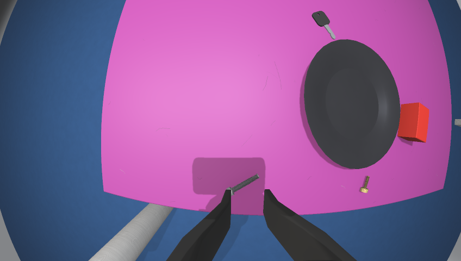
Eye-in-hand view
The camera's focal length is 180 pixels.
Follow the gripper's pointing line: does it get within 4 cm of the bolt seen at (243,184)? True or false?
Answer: True.
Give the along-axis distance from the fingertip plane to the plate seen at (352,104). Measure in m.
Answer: About 0.102 m.
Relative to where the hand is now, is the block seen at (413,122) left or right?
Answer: Right!
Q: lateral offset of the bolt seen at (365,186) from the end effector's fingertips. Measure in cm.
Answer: Maybe 20.4 cm right.
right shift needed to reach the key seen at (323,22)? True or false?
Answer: True.
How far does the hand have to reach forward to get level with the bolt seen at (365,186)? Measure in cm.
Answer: About 9.8 cm, forward only.
